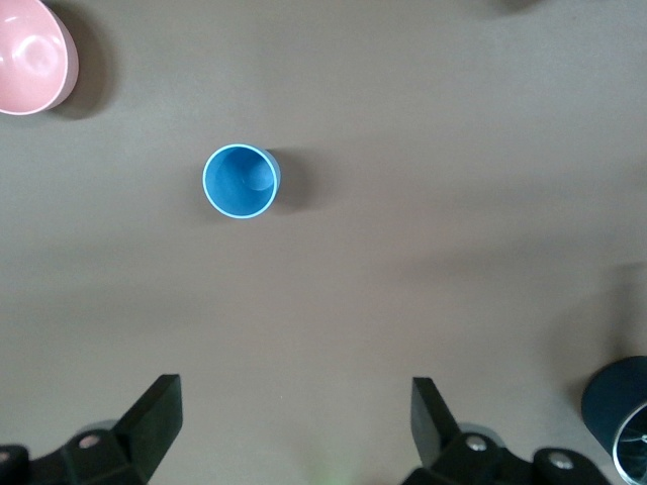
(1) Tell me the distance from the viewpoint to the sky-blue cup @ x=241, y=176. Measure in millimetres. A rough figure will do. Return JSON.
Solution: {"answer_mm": 507}
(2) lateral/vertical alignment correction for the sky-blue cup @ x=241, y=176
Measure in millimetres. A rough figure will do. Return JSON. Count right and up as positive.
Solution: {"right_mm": -96, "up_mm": 107}
